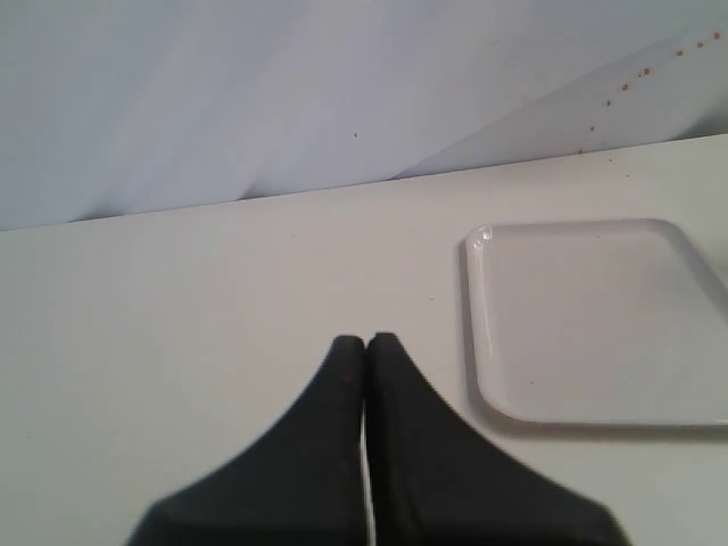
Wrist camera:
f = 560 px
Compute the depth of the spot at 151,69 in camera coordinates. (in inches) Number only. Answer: 24.4
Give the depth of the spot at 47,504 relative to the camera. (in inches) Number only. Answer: 13.6
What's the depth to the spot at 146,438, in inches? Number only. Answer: 15.1
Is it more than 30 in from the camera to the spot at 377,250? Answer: No.
